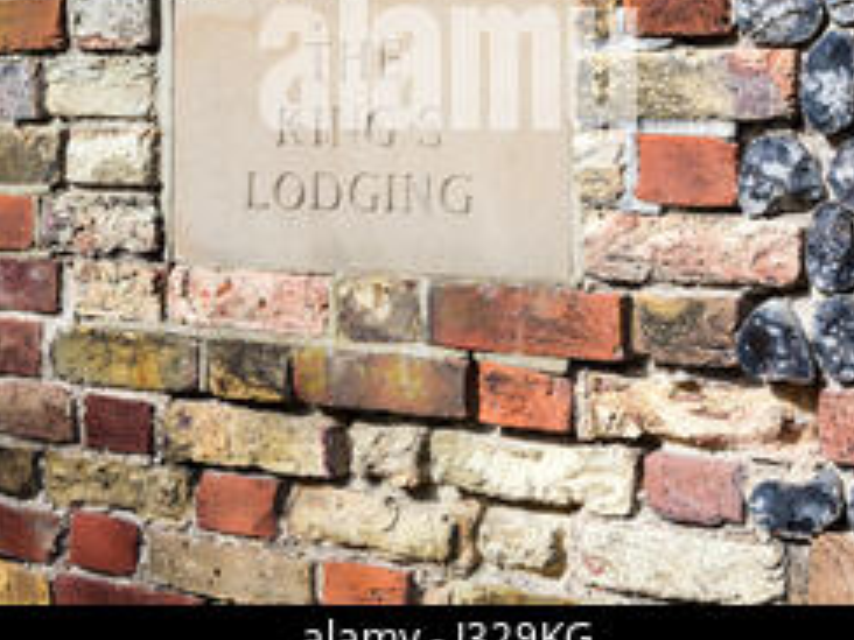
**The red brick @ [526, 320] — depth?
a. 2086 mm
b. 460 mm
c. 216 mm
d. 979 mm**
a

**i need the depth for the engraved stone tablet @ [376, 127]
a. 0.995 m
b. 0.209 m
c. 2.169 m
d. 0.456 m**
c

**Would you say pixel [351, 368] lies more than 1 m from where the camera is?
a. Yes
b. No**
a

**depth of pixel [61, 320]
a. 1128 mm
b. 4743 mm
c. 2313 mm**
c

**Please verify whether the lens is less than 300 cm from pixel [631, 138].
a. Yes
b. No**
a

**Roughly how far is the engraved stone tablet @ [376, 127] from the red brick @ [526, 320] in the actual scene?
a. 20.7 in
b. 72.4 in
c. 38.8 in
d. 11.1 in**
d

